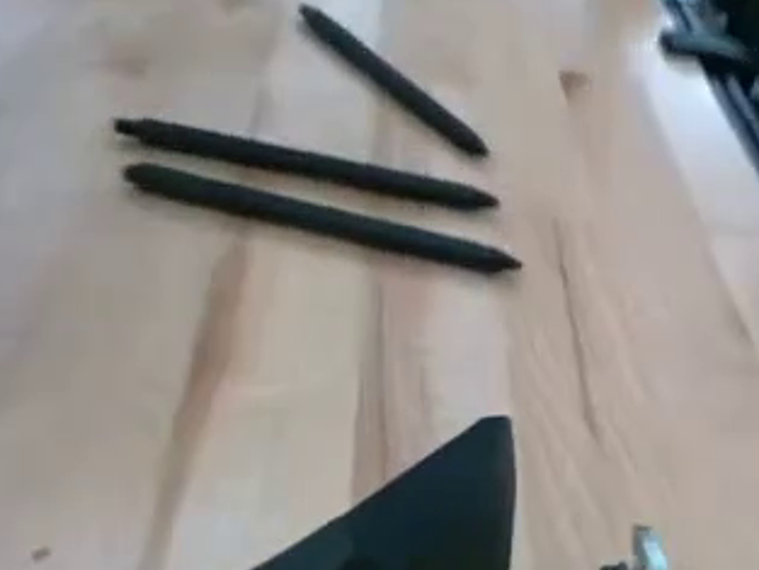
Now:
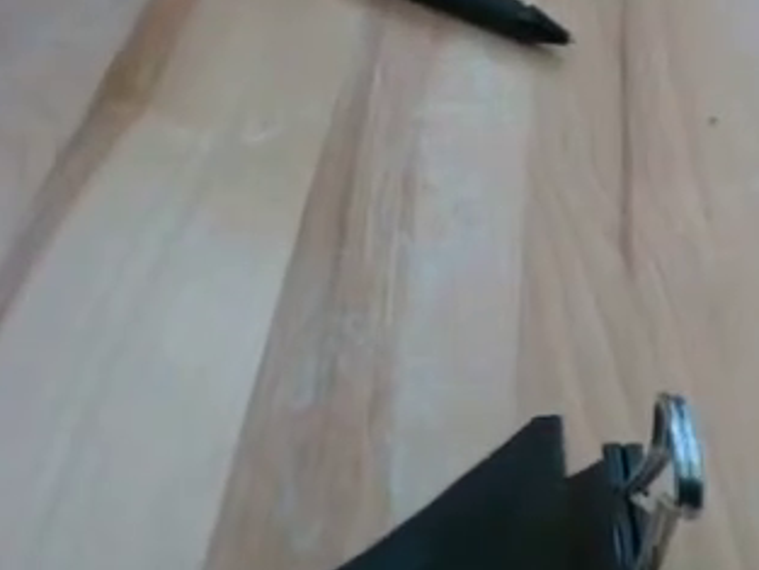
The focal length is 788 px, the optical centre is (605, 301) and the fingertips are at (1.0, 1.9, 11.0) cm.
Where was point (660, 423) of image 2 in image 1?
[638, 545]
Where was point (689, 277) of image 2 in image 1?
[640, 435]
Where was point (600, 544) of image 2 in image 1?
out of view
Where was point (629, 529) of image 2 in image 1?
out of view
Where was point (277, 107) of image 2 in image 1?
[318, 357]
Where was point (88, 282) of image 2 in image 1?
[216, 515]
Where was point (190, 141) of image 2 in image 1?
[261, 396]
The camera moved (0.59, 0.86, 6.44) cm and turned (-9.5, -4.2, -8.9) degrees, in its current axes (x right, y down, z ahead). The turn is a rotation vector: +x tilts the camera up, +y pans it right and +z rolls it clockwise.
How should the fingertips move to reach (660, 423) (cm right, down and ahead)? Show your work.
Match in image 1: (638, 545)
Lens distortion: small
Without the rotation = (638, 545) rotated by (9.5, 4.2, 8.9) degrees = (667, 415)
Shift in y = 415 - 423 = -8 px, too small to triangulate
Estimated depth ≈ 9.8 cm
Right of the camera = (x - centre x) × depth / focal length = (660 - 605) × 9.8 / 788 = 0.7 cm
Down from the camera = (y - centre y) × depth / focal length = (423 - 301) × 9.8 / 788 = 1.5 cm
From the fingertips = (right, down, depth) - fingertips = (0.7, 1.5, 9.8) - (1.0, 1.9, 11.0) = (-0.3, -0.4, -1.2) cm
Between the fingers? yes
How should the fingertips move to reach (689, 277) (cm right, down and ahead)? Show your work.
Match in image 1: (640, 435)
Lens distortion: small
Without the rotation = (640, 435) rotated by (9.5, 4.2, 8.9) degrees = (686, 312)
Shift in y = 312 - 277 = 35 px
Pixels from centre = 312 - 301 = 11 px
Depth = (focal length × move down - pixels from centre × move ahead) / shift = (788 × 0.86 - 11 × 6.44) / 35 = (677.68 - 70.84) / 35 = 606.84 / 35 = 17.3 cm
Right of the camera = (x - centre x) × depth / focal length = (689 - 605) × 17.3 / 788 = 1.8 cm
Down from the camera = (y - centre y) × depth / focal length = (277 - 301) × 17.3 / 788 = -0.5 cm
From the fingertips = (right, down, depth) - fingertips = (1.8, -0.5, 17.3) - (1.0, 1.9, 11.0) = (0.8, -2.4, 6.3) cm
Between the fingers? no
